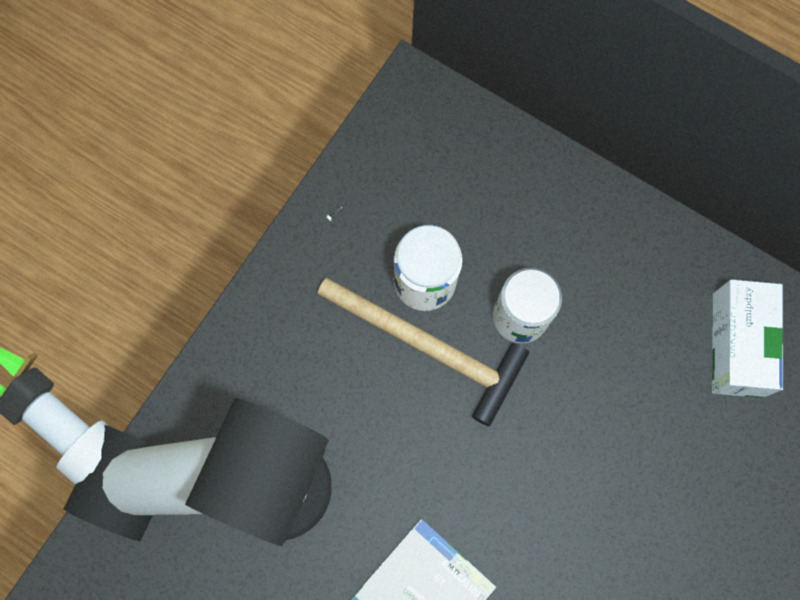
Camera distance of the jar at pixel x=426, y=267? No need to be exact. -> Approximately 4 ft.
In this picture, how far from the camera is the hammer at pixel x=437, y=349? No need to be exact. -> Approximately 4 ft.
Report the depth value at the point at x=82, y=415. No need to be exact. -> Approximately 7 ft.
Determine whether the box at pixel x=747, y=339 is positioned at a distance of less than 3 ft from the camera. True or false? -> False.
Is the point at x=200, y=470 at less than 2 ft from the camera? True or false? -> False.
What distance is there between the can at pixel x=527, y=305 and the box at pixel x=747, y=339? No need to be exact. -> Approximately 1 ft.
